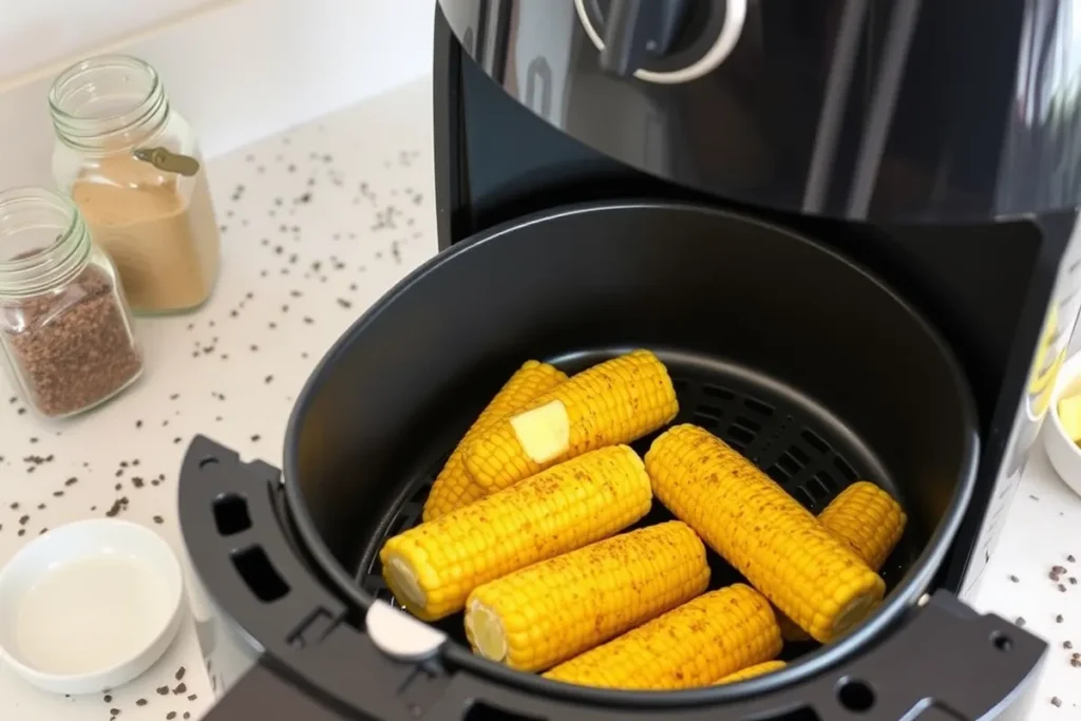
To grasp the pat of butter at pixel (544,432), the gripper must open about 2 centimetres.
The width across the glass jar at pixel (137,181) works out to 5 centimetres.
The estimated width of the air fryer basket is 23 centimetres.
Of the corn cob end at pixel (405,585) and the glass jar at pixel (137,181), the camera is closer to the corn cob end.
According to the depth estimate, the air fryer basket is 66 centimetres from the camera.
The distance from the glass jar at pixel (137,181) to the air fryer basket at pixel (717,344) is 26 centimetres.
